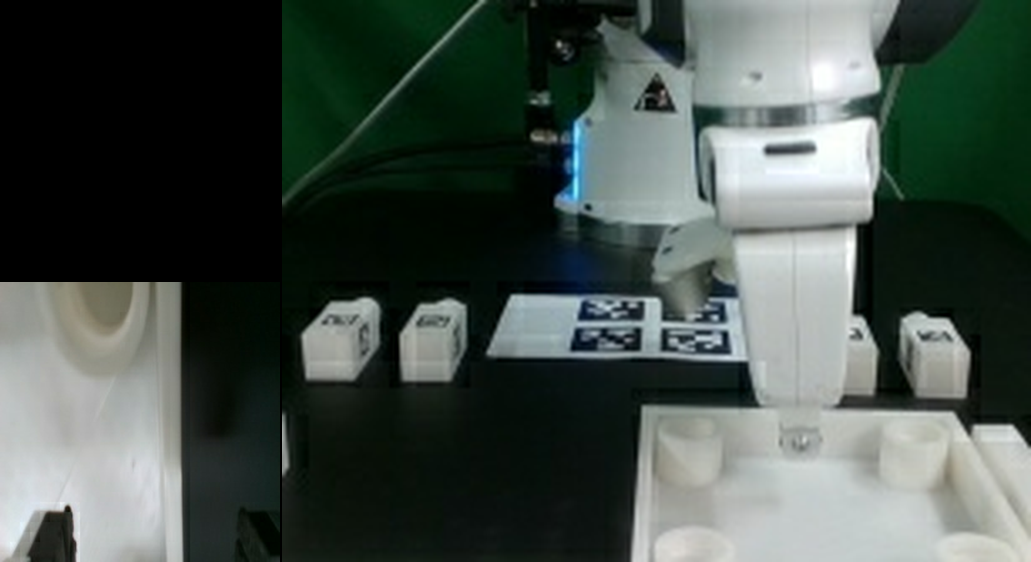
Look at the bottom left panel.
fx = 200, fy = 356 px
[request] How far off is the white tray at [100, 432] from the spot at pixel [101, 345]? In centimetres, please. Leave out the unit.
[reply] 2.6
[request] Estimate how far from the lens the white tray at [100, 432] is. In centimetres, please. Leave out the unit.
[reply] 10.3
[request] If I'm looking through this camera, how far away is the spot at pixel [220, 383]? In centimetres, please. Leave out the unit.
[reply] 9.6
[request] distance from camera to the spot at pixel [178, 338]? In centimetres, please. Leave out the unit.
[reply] 9.2
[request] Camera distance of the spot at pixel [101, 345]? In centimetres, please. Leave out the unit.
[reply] 9.2
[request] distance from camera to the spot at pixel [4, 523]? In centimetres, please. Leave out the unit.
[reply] 11.7
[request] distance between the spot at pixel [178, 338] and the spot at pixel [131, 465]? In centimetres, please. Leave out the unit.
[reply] 4.4
